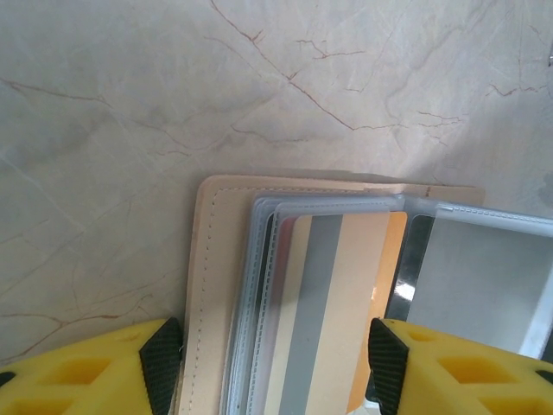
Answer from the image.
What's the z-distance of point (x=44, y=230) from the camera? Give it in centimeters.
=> 7cm.
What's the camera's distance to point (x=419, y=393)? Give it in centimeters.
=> 6cm.
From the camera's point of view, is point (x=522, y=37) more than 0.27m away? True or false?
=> False.
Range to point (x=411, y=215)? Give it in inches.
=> 5in.
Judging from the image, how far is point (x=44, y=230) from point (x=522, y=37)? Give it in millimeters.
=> 208mm.
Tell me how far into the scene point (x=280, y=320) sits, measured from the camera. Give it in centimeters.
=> 10cm.
